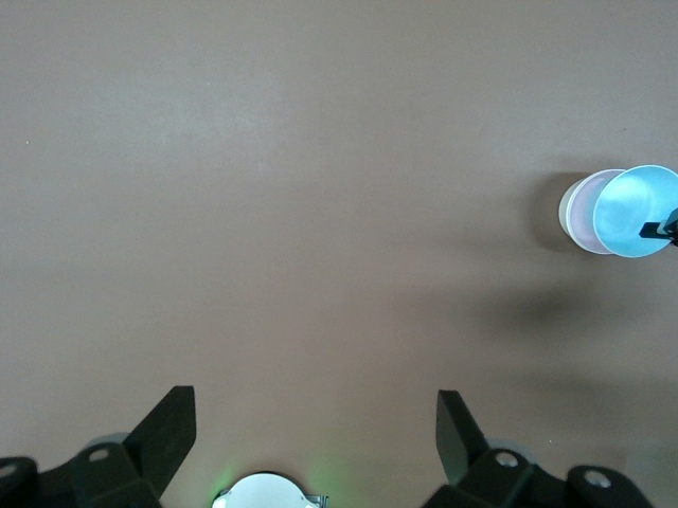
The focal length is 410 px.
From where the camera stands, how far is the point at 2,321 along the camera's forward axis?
2.186 feet

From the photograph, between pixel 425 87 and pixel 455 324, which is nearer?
pixel 425 87

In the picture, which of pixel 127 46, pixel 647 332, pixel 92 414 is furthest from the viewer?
pixel 92 414

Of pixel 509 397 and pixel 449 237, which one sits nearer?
pixel 449 237

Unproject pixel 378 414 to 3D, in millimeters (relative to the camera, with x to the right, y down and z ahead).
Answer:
(61, 263, 691)

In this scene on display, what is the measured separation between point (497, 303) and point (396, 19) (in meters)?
0.446

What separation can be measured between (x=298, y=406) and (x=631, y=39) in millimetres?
744

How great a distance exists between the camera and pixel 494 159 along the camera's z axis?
1.983 feet

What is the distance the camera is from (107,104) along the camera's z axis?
596 mm

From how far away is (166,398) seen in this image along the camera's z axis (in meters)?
0.141

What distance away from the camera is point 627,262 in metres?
0.634

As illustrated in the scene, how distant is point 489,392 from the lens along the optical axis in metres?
0.680

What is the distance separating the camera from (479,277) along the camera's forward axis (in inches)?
25.25

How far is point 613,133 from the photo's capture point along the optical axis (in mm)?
595

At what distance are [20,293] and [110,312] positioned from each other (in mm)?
147

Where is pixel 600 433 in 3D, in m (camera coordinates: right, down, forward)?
(0.438, 0.298, 0.692)

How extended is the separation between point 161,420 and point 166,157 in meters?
0.563

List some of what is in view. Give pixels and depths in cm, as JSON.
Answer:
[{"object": "pale bowls", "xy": [578, 213], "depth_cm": 56.7}, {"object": "blue bowl", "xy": [634, 209], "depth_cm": 58.2}]
